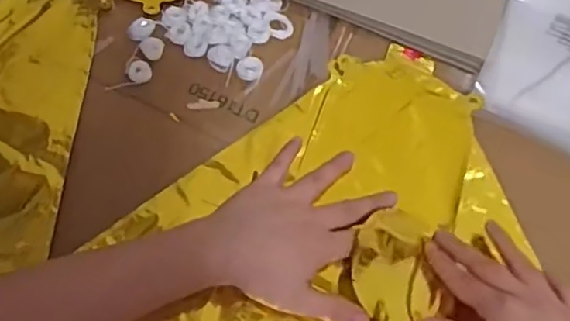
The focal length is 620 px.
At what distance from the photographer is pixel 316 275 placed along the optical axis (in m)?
0.48

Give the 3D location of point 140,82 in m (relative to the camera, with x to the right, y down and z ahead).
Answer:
(-0.123, -0.066, 0.518)

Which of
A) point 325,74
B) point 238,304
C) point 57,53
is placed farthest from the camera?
point 325,74

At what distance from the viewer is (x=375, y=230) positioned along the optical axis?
484mm

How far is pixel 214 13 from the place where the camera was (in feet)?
1.84

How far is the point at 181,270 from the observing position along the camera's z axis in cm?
42.0

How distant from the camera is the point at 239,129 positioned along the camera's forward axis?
524 millimetres

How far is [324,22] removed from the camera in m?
0.59

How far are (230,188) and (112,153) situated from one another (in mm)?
98

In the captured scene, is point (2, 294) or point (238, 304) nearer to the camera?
point (2, 294)

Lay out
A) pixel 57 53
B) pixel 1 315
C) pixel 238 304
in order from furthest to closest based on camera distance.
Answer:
pixel 57 53 > pixel 238 304 > pixel 1 315

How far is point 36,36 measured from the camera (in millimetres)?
513

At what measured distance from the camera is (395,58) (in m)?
0.58

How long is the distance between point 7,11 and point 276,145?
26.8 centimetres

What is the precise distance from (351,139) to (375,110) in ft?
0.12

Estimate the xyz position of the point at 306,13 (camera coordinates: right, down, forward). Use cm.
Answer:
(1.9, -13.8, 58.6)

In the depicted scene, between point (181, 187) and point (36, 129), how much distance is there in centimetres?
12.7

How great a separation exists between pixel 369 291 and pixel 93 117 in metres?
0.25

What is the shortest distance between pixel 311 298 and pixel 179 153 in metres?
0.15

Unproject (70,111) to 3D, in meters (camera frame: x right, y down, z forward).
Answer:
(-0.175, -0.039, 0.488)

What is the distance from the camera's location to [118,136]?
1.613ft

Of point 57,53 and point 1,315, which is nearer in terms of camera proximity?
point 1,315

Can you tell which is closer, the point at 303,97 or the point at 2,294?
the point at 2,294
